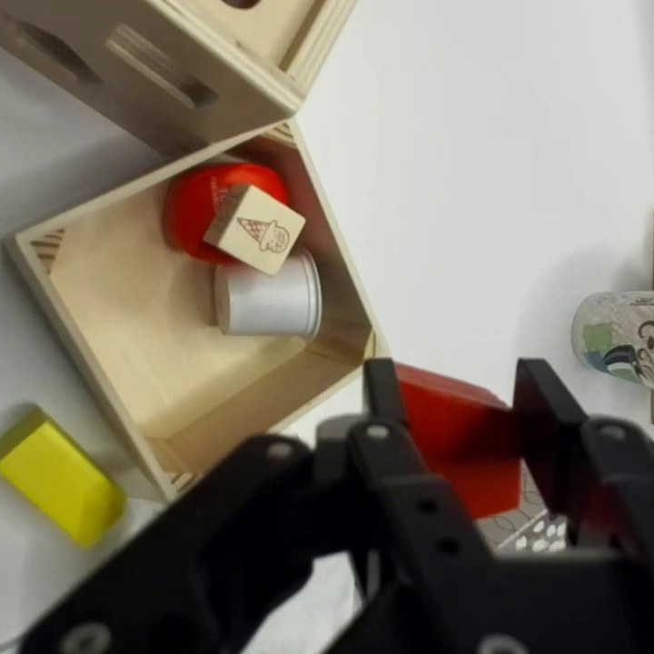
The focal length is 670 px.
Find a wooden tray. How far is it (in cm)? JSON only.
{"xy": [195, 387], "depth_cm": 35.7}
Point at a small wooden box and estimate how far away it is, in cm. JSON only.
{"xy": [195, 69], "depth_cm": 21.9}
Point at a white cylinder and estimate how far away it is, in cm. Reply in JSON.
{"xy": [268, 305], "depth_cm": 33.0}
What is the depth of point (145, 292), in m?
0.335
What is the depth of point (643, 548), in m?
0.089
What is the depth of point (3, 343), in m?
0.308
